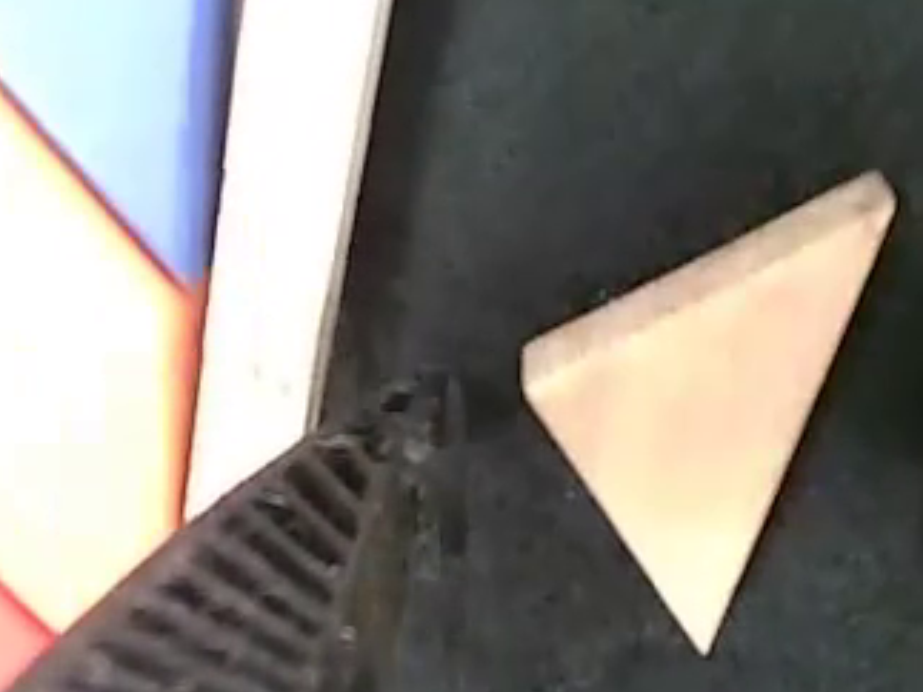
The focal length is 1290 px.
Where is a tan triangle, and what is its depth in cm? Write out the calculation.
Position in the image: (721, 390)
Endpoints: (575, 321), (807, 420)
Apparent span = √((807 − 575)² + (420 − 321)²) = 252 px
Actual span ≈ 2.2 cm
Depth = focal length × actual span / apparent span = 1290 × 2.2 / 252 = 11.3 cm
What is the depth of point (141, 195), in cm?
10.3
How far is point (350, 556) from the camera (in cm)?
10.0
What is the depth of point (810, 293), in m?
0.110
